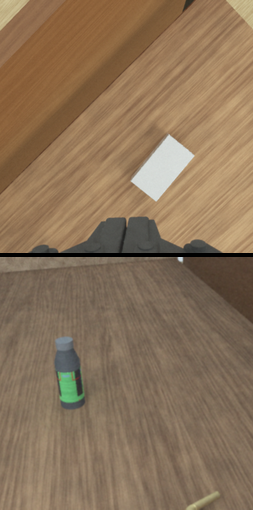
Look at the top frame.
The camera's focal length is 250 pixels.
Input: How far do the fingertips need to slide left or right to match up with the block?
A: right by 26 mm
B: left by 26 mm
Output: A
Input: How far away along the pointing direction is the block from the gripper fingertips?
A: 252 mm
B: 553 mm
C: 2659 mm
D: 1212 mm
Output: A
